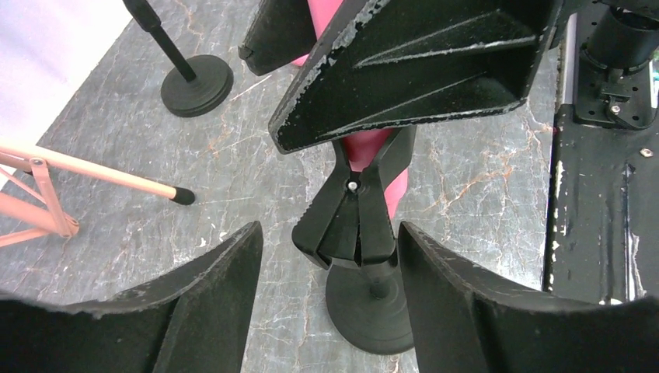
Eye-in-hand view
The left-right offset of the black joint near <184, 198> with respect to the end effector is 0.176 meters left.
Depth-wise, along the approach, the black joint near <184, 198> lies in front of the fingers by 0.164 meters.
